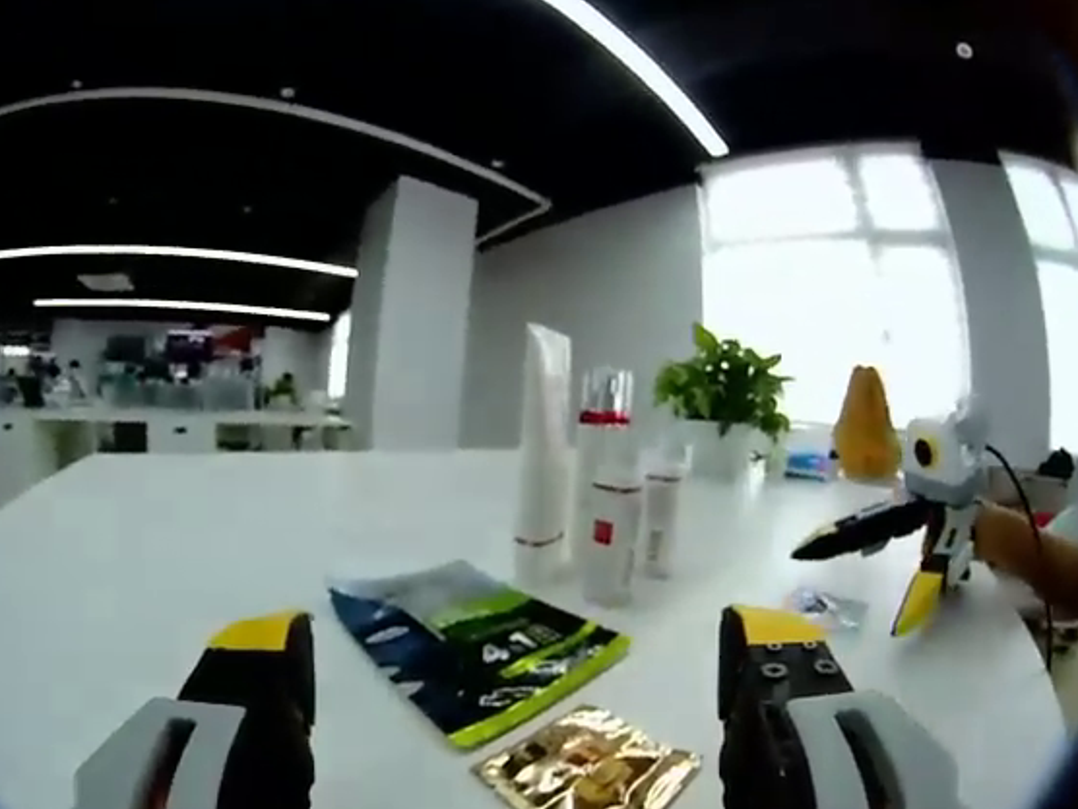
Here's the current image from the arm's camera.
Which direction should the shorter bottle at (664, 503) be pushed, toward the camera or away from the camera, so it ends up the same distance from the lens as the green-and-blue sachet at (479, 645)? toward the camera
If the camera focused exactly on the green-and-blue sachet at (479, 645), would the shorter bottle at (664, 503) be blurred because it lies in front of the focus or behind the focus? behind the focus
